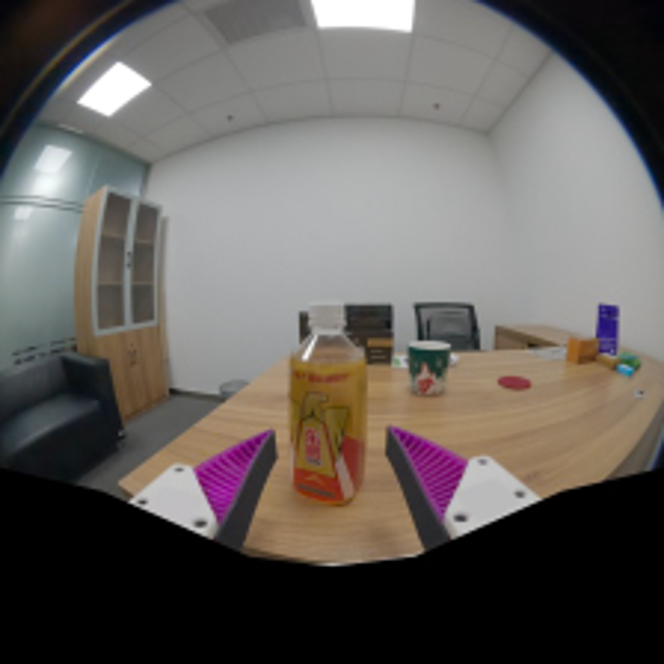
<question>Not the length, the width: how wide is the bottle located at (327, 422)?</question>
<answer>5.9 cm.</answer>
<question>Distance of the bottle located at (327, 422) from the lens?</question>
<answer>19.0 cm.</answer>
